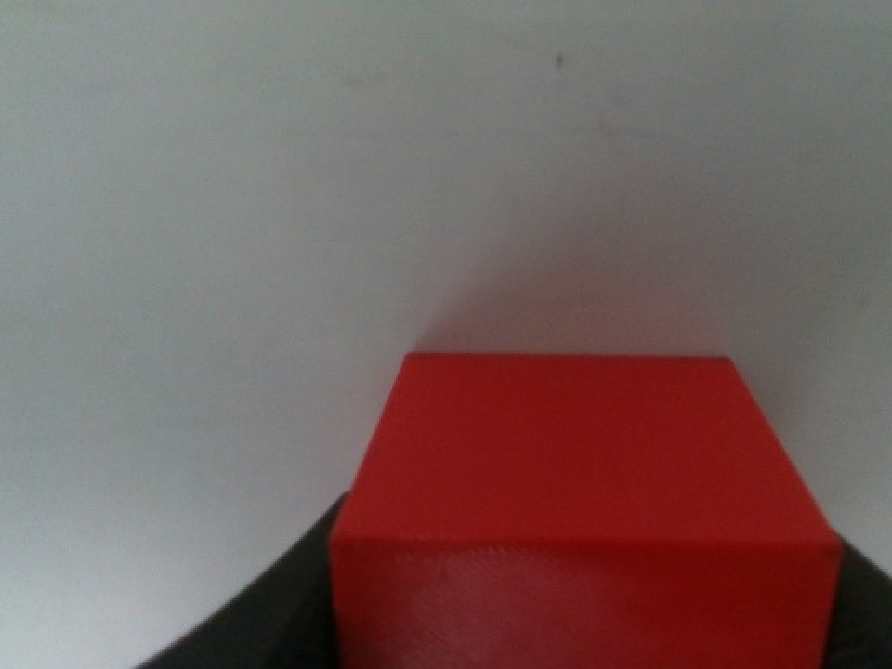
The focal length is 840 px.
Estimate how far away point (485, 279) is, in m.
0.13
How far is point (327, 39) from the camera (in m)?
0.12
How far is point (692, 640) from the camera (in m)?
0.09
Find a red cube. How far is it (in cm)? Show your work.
Location: (580, 487)
Edges: (342, 511), (820, 511)
Apparent size = 820 − 342 = 478 px
True size ≈ 5.4 cm
Distance from the camera = focal length × true size ÷ apparent size = 840 × 5.4 ÷ 478 = 9.5 cm
